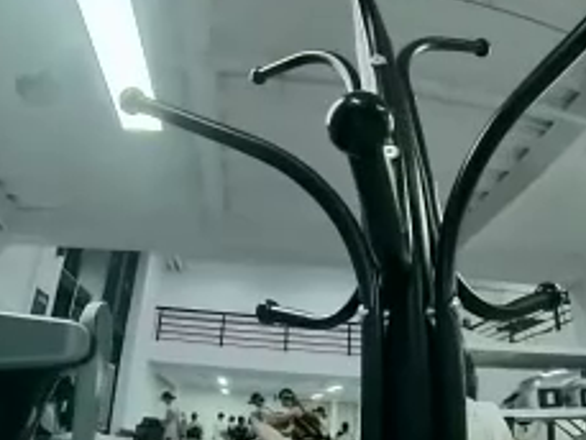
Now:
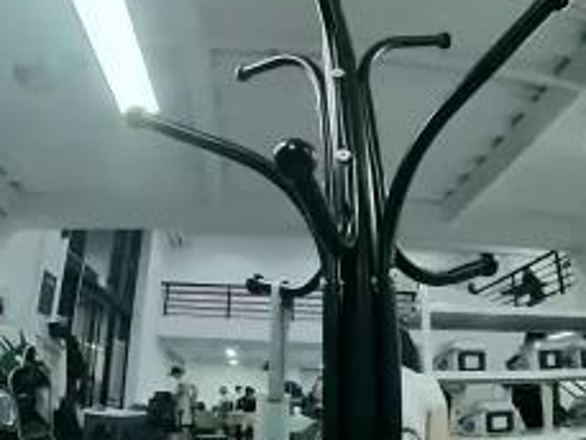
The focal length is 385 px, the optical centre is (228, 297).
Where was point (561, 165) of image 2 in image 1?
[565, 200]
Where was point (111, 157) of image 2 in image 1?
[110, 176]
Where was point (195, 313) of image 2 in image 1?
[187, 339]
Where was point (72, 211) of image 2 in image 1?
[69, 228]
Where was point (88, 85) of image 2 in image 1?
[91, 100]
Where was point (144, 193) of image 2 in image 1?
[143, 213]
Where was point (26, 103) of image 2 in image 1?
[28, 115]
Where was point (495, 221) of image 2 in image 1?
[496, 256]
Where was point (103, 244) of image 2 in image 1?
[98, 264]
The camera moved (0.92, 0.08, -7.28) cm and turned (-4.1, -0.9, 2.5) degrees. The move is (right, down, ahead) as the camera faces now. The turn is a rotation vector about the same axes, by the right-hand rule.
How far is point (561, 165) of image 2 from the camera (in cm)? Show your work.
Match in image 1: (565, 200)
Lens distortion: too large to triangulate
Depth by eye ~ 215.2 cm
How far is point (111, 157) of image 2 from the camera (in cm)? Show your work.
Match in image 1: (110, 176)
Lens distortion: too large to triangulate
Depth by eye ~ 269.1 cm
